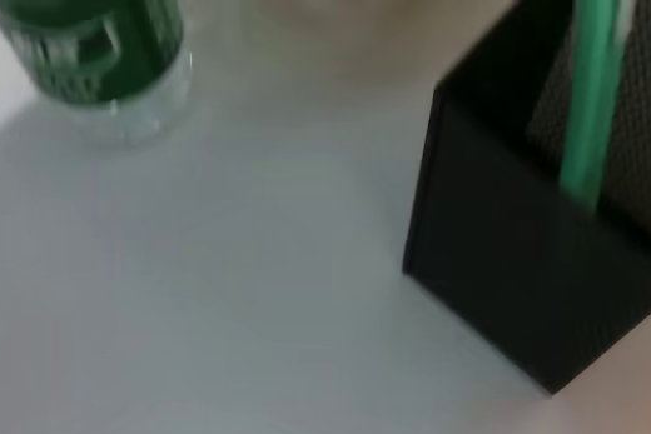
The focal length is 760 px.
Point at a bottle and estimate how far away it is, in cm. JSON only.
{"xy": [110, 59], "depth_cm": 24.6}
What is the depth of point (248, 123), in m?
0.301
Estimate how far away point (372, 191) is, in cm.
29.1
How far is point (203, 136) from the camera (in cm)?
29.9
